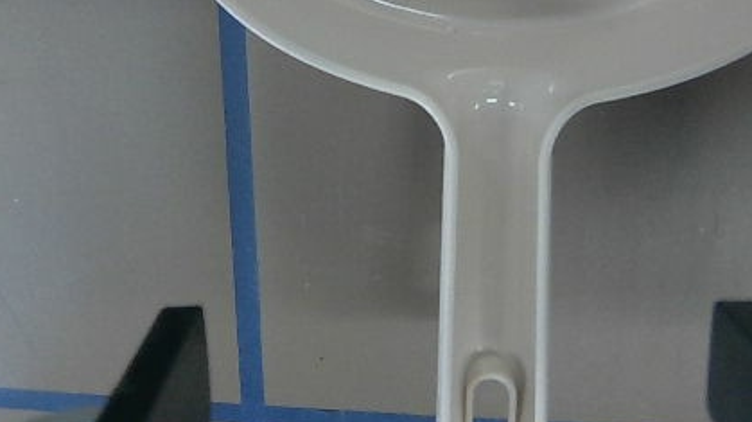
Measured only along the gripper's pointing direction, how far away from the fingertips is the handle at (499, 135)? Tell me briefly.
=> The approach depth from the fingertips to the handle at (499, 135) is about 10cm.
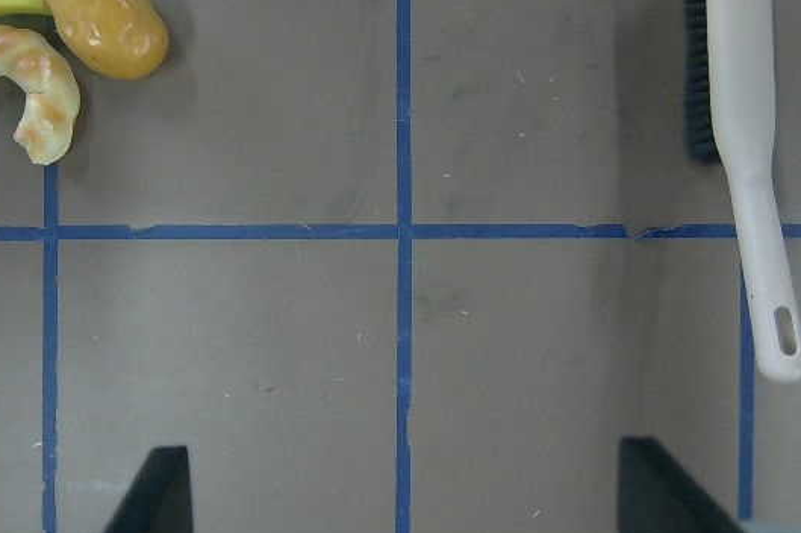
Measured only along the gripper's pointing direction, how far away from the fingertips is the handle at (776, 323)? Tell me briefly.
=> The approach depth from the fingertips to the handle at (776, 323) is about 24cm.
